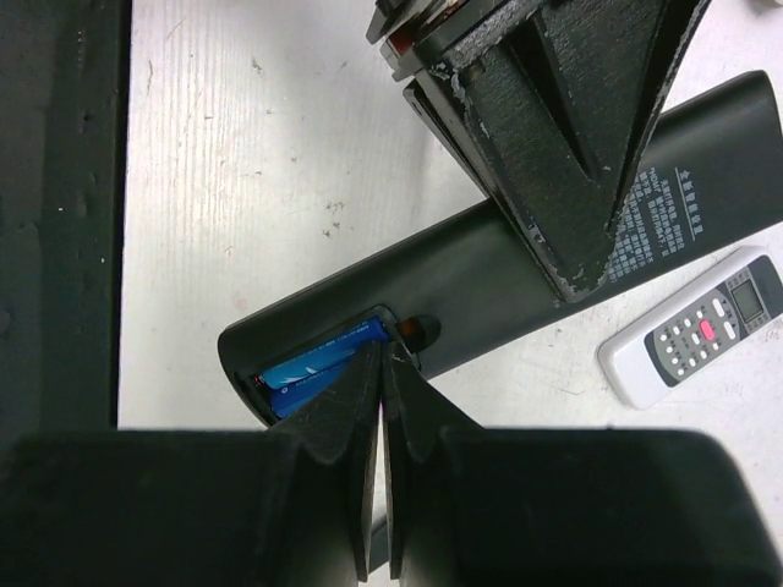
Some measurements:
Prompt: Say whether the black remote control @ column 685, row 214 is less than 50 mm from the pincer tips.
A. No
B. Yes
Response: A

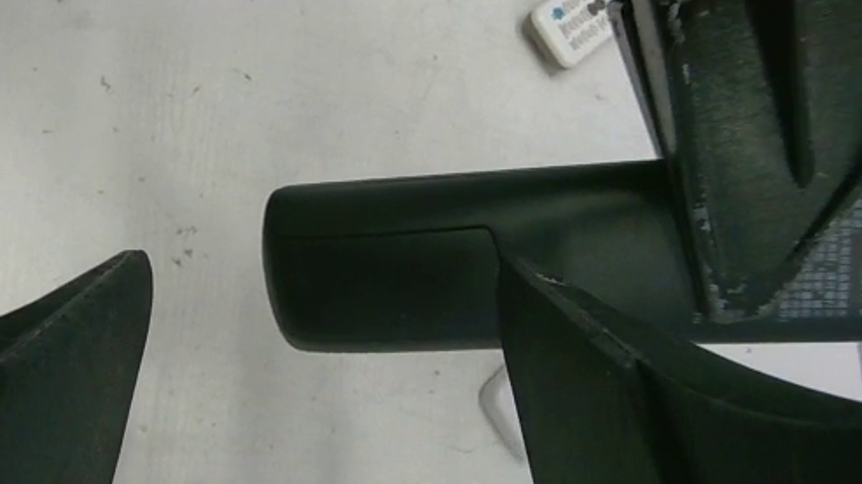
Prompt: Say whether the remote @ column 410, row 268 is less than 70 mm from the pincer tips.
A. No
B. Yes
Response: B

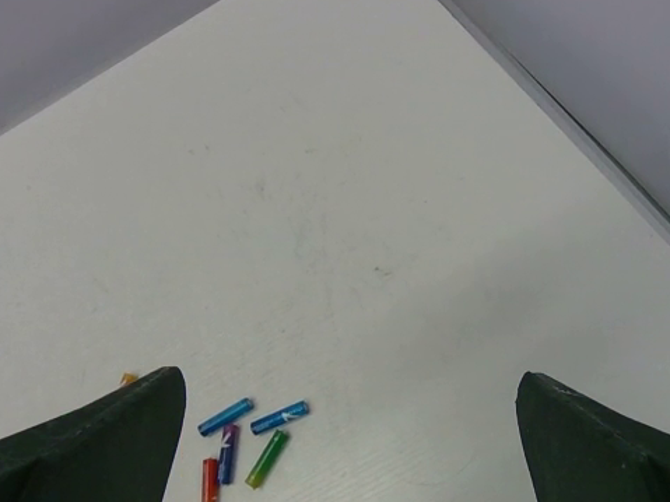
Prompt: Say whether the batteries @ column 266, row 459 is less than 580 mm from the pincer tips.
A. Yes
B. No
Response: A

